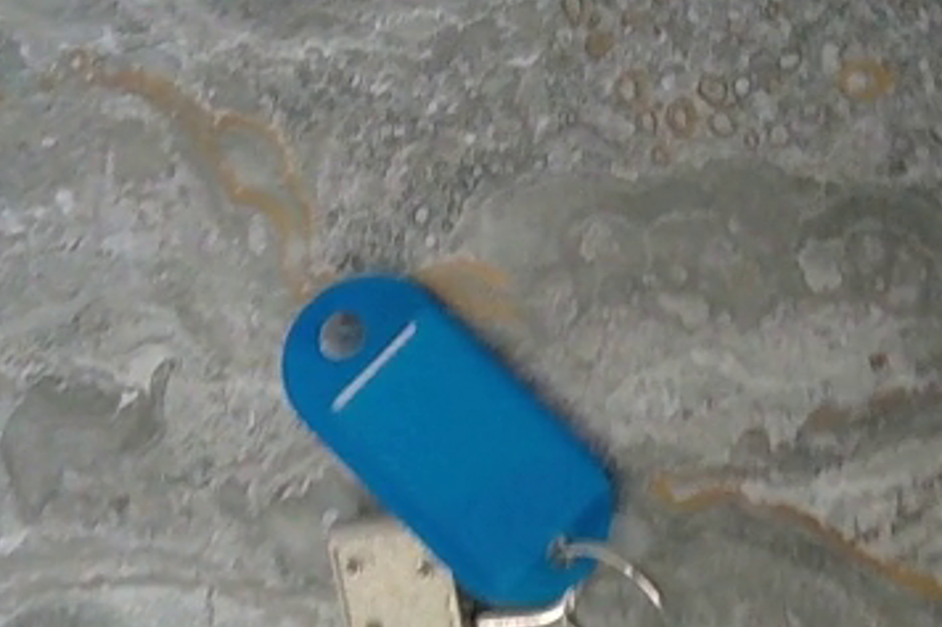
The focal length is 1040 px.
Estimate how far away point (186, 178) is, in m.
0.142
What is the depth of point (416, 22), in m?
0.130
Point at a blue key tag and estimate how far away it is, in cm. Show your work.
Location: (403, 392)
Edge pixels: (311, 302), (586, 577)
Size in the image = √((586 - 311)² + (577 - 302)²) = 389 px
Physical size ≈ 4.9 cm
Distance = focal length · physical size / size in the image = 1040 · 4.9 / 389 = 13.1 cm
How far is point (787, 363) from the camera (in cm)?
12.0
